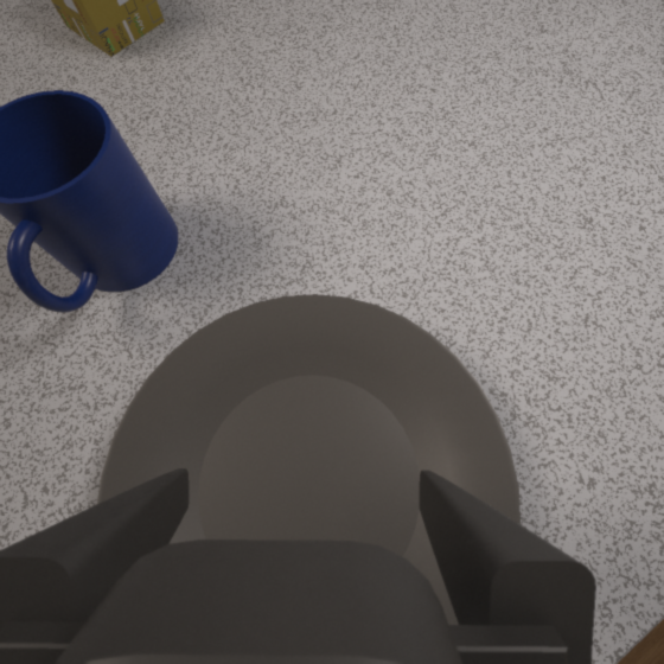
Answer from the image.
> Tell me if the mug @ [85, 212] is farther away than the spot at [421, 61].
no
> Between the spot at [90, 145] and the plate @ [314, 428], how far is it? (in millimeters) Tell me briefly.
The vector from the plate @ [314, 428] to the spot at [90, 145] has a length of 240 millimeters.
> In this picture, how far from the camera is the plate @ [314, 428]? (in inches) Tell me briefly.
The camera sees the plate @ [314, 428] at a depth of 10.0 inches.
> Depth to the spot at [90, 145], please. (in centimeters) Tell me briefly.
The spot at [90, 145] has a depth from the camera of 27.2 centimeters.
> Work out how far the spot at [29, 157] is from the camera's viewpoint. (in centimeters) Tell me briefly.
From where the picture was taken, the spot at [29, 157] is about 26.0 centimeters away.
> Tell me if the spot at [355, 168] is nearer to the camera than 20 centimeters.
no
